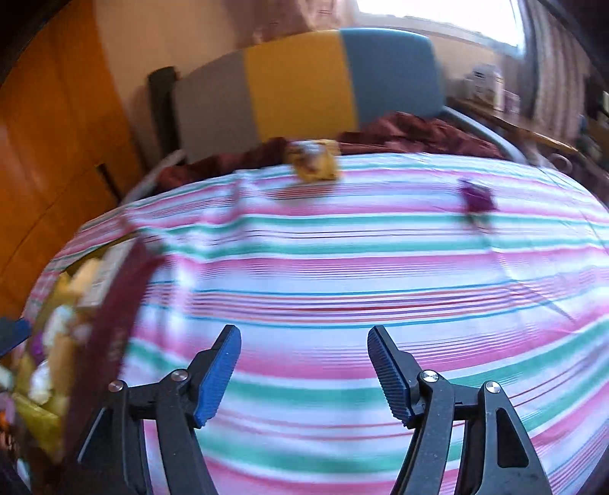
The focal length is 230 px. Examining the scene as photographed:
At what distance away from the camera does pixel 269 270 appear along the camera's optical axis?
214 mm

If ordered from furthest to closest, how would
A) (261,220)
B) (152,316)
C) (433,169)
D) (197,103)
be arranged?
(197,103) → (433,169) → (261,220) → (152,316)

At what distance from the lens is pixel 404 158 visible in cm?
33.7

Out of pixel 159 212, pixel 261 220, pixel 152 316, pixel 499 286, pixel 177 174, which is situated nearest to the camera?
pixel 499 286

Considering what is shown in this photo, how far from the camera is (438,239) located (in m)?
0.208

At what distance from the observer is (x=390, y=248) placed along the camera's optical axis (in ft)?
0.692

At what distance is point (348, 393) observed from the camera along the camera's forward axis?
0.130m

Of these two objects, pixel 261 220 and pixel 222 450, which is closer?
pixel 222 450

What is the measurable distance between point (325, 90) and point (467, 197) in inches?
28.51

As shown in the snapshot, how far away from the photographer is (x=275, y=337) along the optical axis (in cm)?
16.7

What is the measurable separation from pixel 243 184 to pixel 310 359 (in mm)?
290

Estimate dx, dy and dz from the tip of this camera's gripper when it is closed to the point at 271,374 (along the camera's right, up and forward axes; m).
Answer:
(-0.023, -0.037, 0.018)

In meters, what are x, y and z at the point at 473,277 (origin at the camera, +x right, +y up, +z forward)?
(0.153, -0.010, 0.170)

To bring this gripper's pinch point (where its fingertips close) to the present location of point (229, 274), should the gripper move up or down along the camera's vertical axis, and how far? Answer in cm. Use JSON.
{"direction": "up", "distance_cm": 2.8}

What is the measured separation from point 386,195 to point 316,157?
0.101m

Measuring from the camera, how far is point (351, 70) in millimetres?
612

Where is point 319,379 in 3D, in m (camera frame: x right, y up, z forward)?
(0.011, -0.074, 0.140)

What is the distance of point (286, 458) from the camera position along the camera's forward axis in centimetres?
10.5

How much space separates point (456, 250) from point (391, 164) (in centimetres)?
19.7

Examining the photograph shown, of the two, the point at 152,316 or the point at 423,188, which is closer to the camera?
the point at 152,316

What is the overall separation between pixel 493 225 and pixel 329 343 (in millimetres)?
237

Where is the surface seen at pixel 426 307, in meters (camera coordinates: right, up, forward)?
(0.096, -0.032, 0.162)

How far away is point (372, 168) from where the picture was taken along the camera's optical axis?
0.325m

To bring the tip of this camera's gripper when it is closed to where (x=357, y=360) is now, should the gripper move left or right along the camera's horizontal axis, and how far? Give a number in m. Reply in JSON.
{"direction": "right", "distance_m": 0.036}

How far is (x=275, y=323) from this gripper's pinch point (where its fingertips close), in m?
0.052

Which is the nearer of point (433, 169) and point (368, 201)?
point (368, 201)

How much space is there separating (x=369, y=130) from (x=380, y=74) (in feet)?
1.387
